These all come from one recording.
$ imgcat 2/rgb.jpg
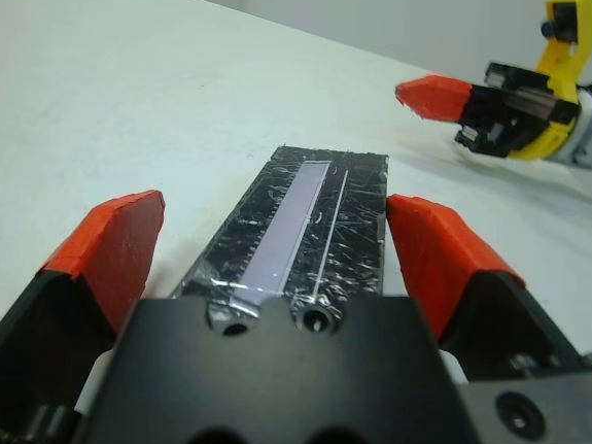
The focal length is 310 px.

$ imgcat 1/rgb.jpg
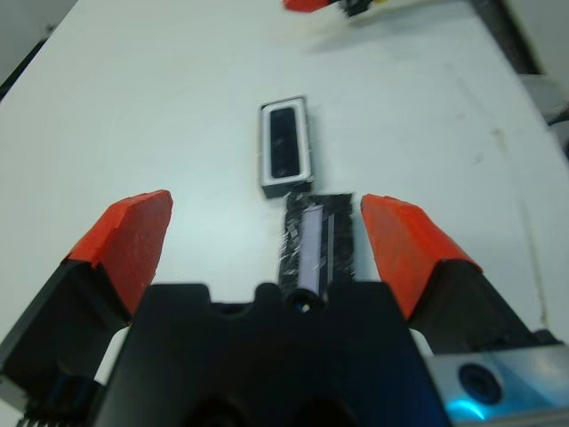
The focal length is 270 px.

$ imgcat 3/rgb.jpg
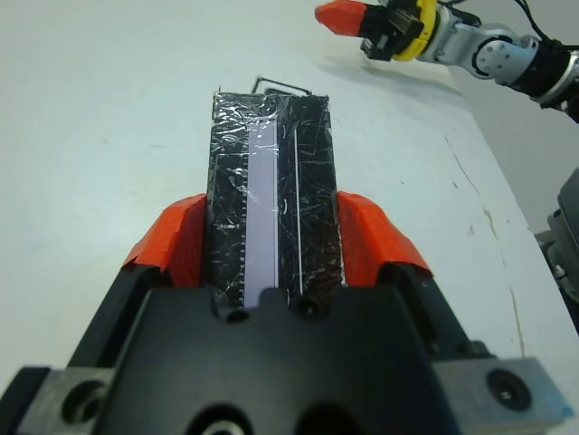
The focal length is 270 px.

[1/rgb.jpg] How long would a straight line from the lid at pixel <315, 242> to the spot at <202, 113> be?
9.0 in.
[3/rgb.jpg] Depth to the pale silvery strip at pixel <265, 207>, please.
4.7 in.
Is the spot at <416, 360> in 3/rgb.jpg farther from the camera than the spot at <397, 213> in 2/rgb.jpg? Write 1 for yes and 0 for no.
0
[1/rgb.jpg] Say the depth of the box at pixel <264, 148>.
9.8 in.
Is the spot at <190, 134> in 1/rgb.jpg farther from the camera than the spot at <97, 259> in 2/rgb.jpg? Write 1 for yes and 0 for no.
1
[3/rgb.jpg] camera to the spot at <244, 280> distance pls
4.3 in.
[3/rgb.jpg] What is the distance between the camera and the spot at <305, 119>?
5.4 in.
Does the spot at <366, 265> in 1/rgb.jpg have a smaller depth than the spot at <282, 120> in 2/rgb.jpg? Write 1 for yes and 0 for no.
1
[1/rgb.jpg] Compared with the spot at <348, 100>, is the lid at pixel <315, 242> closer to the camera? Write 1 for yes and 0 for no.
1
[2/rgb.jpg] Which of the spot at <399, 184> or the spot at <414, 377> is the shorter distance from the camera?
The spot at <414, 377>.
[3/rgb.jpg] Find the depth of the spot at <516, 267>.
7.7 in.
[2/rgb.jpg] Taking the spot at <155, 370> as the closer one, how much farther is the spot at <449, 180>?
8.7 in.
